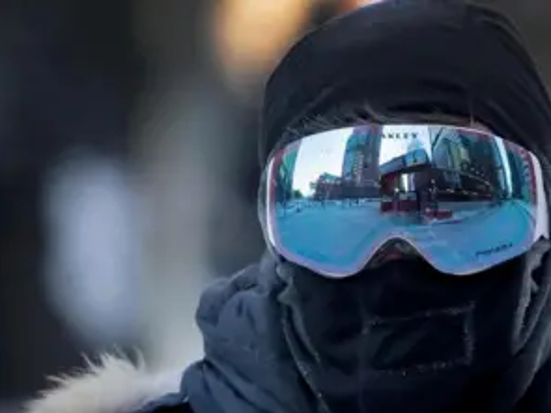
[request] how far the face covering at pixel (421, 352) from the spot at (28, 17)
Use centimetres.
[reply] 73.4 centimeters
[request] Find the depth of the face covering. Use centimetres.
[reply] 112.2 centimeters
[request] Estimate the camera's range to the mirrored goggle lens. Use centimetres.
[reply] 113.8 centimeters
